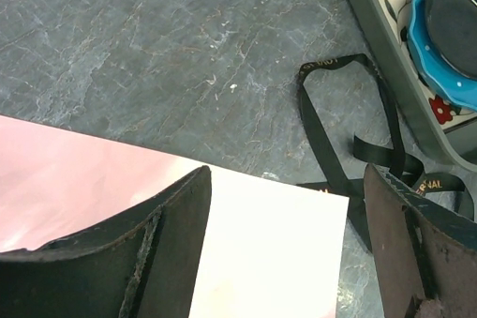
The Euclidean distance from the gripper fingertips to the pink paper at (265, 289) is 10.6in.
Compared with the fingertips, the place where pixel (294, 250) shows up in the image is lower.
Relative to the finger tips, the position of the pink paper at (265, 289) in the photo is lower.
